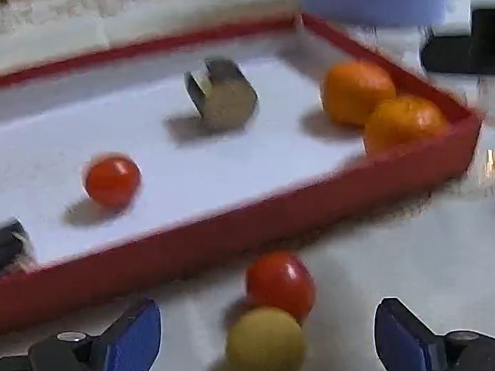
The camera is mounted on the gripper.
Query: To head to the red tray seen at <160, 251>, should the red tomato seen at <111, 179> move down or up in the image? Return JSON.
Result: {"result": "down"}
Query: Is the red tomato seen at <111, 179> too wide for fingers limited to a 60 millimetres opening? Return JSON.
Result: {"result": false}
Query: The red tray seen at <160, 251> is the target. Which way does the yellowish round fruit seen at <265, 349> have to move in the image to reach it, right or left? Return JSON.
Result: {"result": "left"}
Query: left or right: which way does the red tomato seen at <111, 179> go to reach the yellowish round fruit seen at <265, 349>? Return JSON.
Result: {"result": "right"}
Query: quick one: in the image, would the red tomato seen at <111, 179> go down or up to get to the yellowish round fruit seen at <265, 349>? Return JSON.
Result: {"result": "down"}
